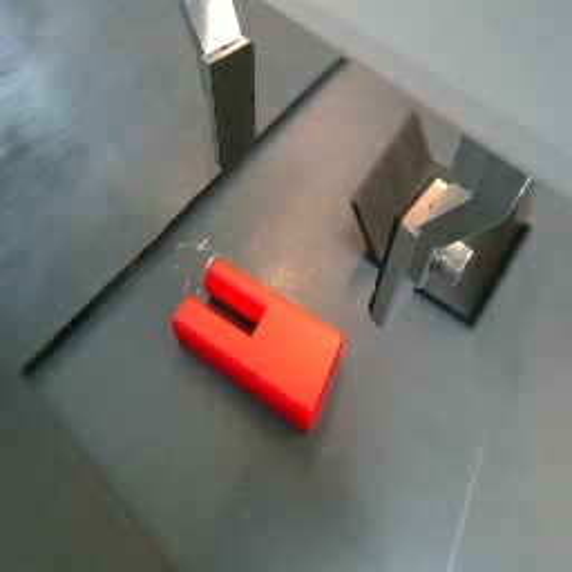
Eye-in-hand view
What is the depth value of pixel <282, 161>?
0.338 meters
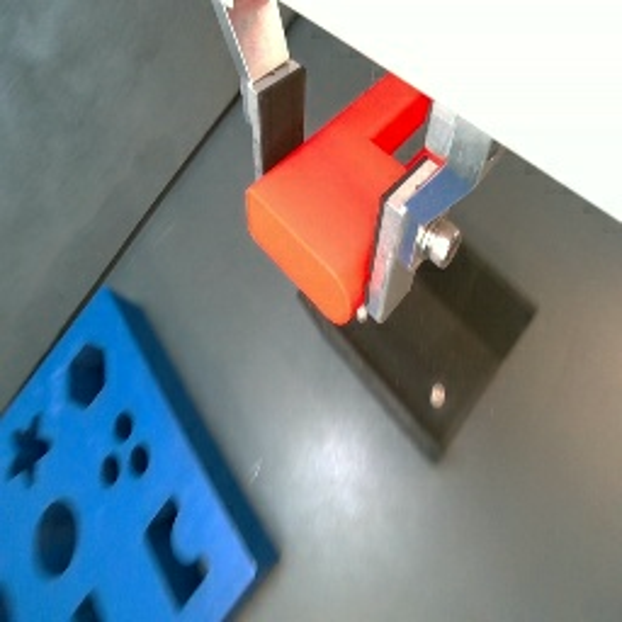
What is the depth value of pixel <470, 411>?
0.277 meters
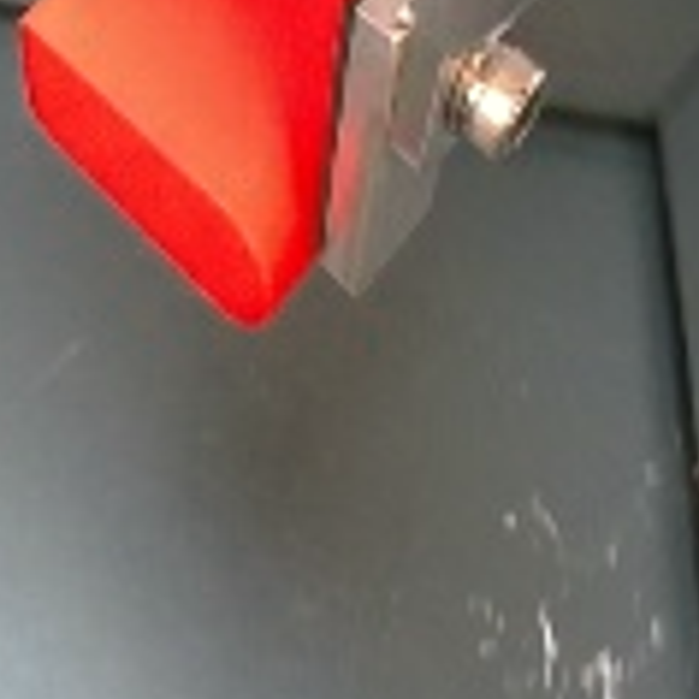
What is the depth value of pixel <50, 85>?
0.137 meters
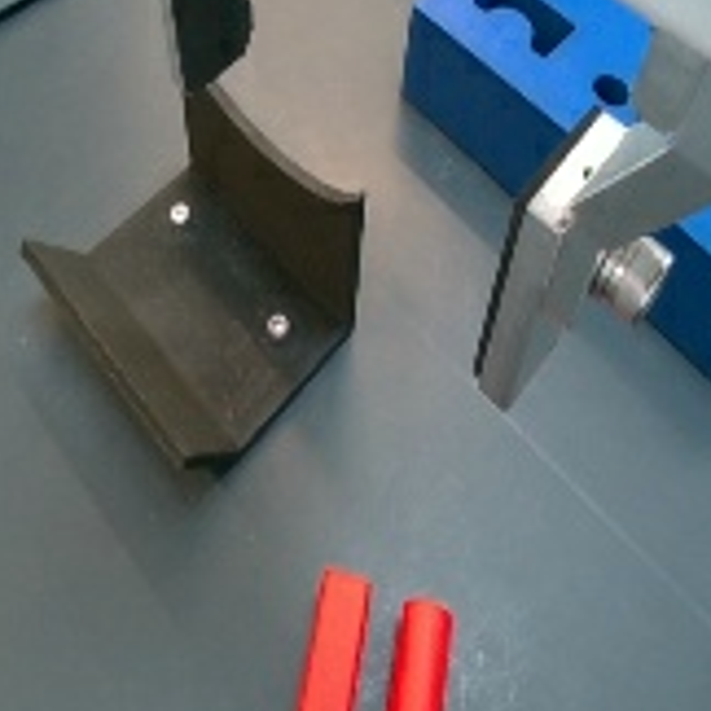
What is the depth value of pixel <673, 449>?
0.329 meters
